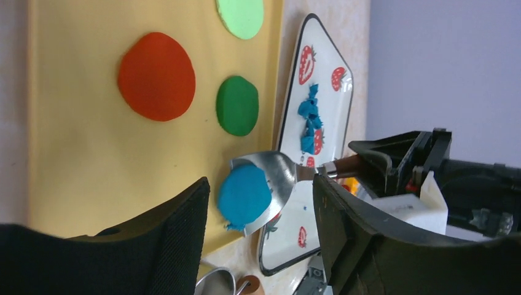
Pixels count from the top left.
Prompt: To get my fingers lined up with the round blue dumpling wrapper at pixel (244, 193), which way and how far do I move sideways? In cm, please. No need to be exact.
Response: Roughly 2 centimetres to the left for the round blue dumpling wrapper at pixel (244, 193).

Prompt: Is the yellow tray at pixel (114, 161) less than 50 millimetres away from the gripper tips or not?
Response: no

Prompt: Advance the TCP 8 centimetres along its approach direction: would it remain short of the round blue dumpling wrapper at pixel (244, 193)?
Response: no

